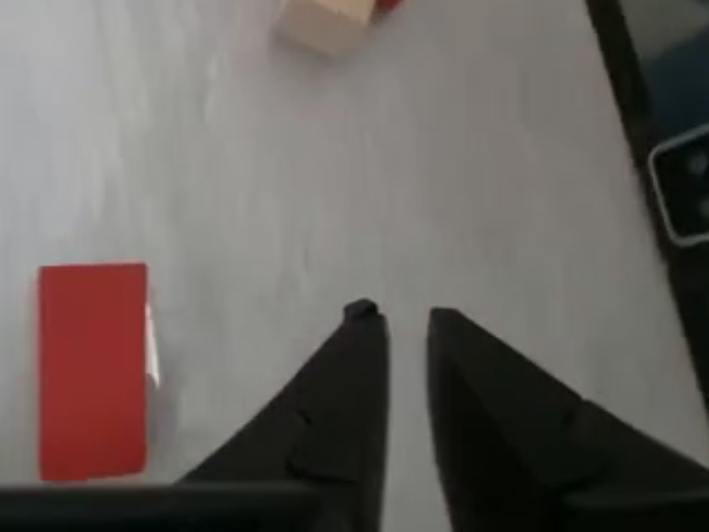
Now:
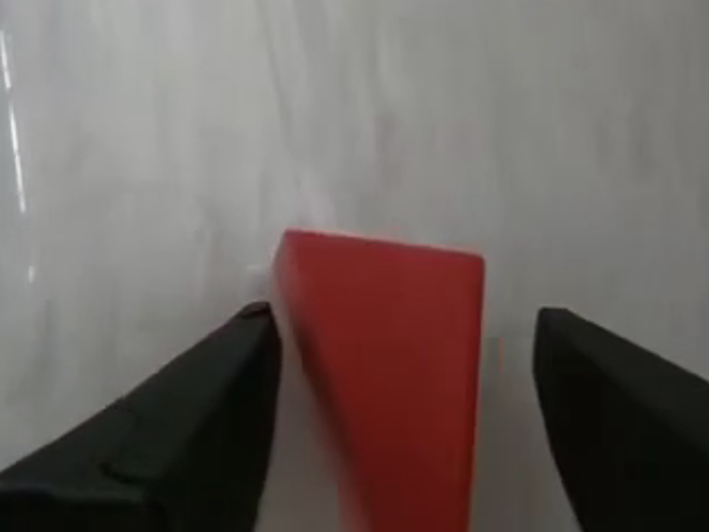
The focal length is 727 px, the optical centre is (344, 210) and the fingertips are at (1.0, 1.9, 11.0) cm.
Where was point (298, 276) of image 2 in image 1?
[48, 297]
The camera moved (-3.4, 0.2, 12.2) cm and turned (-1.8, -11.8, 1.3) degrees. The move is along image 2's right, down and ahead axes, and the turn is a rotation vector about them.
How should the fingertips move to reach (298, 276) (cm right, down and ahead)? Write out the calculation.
In image 1: (48, 297)
Lens distortion: small
Corrected for the turn = (48, 297) rotated by (1.8, 11.8, -1.3) degrees = (213, 274)
Parallax in x = 213 - 298 = -85 px
Pixels from centre = 213 - 344 = -131 px
Depth = (focal length * move right - pixels from centre * move ahead) / parallax = (727 * (-3.4) - (-131) * 12.2) / (-85) = (-2471.8 - (-1598.2)) / (-85) = -873.6 / (-85) = 10.3 cm
Right of the camera = (x - centre x) * depth / focal length = (298 - 344) * 10.3 / 727 = -0.7 cm
Down from the camera = (y - centre y) * depth / focal length = (276 - 210) * 10.3 / 727 = 0.9 cm
From the fingertips = (right, down, depth) - fingertips = (-0.7, 0.9, 10.3) - (1.0, 1.9, 11.0) = (-1.7, -1.0, -0.7) cm
Between the fingers? maybe
